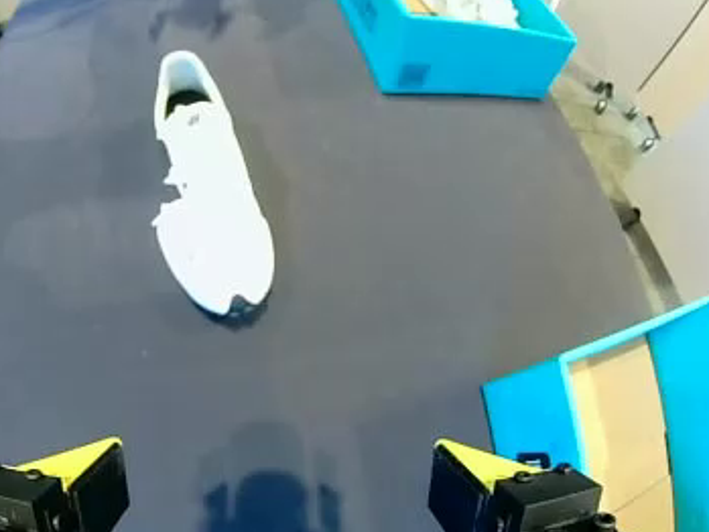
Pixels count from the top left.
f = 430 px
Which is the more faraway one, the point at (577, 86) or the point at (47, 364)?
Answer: The more distant is the point at (577, 86).
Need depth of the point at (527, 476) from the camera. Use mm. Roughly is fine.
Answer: About 84 millimetres from the camera.
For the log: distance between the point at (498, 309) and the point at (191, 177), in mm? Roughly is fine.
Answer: The distance is about 361 millimetres.
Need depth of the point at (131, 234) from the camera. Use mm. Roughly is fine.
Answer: 428 millimetres from the camera.
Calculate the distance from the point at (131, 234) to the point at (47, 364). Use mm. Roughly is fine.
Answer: 173 millimetres
